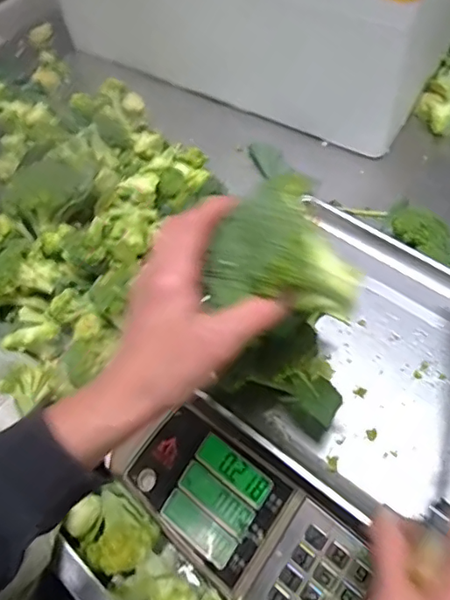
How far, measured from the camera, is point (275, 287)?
0.324 m

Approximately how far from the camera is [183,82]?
2.738ft

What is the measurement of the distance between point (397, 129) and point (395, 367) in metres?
0.413

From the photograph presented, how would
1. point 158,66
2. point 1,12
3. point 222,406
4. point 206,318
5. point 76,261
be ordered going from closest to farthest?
point 206,318
point 222,406
point 76,261
point 158,66
point 1,12

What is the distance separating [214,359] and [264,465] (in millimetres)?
205

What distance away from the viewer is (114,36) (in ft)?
2.729

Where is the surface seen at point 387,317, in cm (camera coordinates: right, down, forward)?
(15.4, 1.6, 52.2)

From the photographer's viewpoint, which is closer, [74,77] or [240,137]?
[240,137]

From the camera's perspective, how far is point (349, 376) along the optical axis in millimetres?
498

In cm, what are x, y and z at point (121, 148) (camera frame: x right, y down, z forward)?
(-14.4, -21.2, 76.0)

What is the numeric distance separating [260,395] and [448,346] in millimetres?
179

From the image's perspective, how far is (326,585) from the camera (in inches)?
18.17

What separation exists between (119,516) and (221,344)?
281 mm

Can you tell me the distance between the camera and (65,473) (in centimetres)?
32.7

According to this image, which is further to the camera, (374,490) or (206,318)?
(374,490)

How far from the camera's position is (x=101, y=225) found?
677mm

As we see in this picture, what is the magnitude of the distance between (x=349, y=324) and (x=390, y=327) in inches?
1.47

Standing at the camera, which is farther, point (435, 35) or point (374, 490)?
point (435, 35)

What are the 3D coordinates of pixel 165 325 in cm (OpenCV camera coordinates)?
(-3.3, 1.4, 31.7)

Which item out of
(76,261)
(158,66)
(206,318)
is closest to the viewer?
(206,318)

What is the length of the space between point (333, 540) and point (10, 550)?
0.250m

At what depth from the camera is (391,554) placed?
34.1 centimetres

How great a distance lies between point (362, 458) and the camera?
461 millimetres
